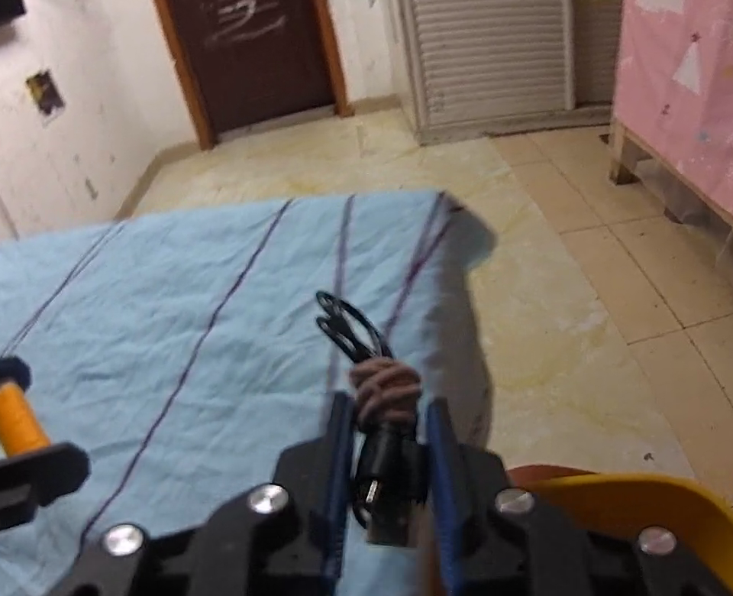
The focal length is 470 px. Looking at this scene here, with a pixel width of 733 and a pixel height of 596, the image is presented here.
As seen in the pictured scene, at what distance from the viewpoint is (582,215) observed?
1.503 meters

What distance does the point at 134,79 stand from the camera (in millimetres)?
2257

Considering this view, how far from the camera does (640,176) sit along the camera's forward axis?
1.496m

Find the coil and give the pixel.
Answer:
(346, 317)

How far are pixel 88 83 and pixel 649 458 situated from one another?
2.613 metres

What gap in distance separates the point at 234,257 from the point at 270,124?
2574 mm

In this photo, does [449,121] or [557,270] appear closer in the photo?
[557,270]

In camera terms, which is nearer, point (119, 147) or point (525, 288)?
point (525, 288)

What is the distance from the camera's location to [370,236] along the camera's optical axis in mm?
266

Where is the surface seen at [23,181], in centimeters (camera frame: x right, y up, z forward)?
(-127.6, 43.0, 136.3)

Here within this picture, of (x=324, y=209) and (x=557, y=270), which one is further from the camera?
(x=557, y=270)

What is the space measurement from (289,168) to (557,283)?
4.539 feet

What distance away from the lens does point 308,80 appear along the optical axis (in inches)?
97.18

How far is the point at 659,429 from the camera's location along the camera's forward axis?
0.882 m

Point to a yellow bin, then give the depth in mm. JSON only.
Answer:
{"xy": [670, 508], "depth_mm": 226}

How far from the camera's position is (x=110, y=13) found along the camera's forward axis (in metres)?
1.965

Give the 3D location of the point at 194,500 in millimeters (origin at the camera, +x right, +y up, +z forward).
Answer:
(-67, -77, 161)

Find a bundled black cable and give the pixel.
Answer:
(392, 477)

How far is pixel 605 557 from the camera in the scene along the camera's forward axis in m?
0.064

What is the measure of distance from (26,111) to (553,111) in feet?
7.558
